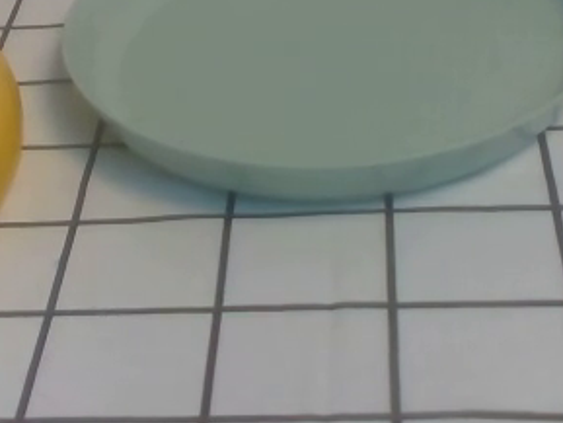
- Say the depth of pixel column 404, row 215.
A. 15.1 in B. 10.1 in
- A
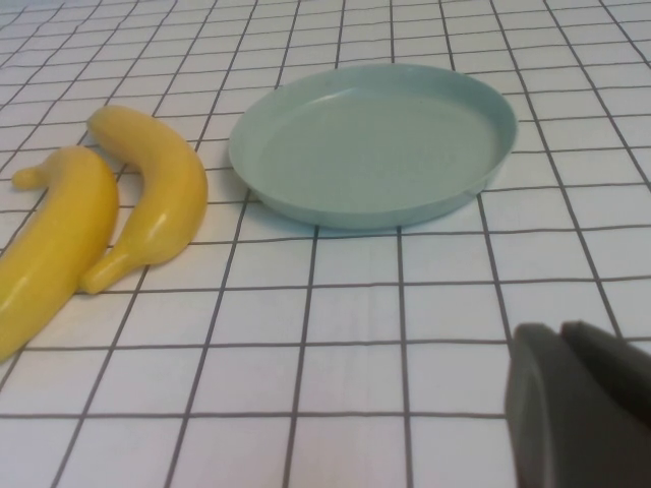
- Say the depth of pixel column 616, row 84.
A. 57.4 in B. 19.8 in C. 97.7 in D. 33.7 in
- B
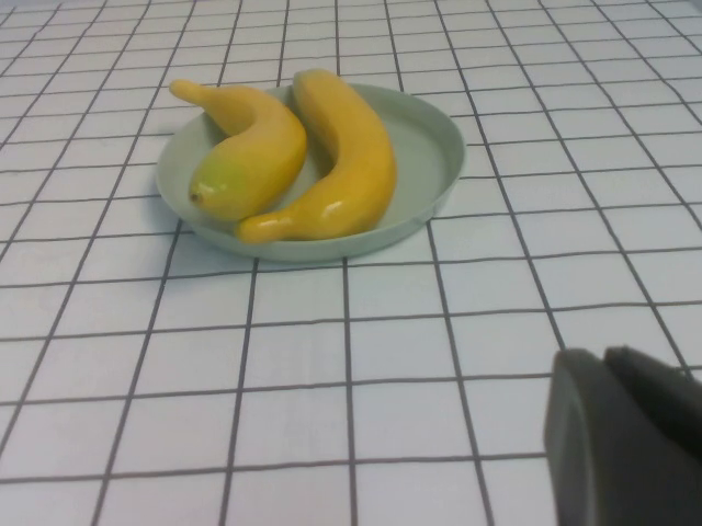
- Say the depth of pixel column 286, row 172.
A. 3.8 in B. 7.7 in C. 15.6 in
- C
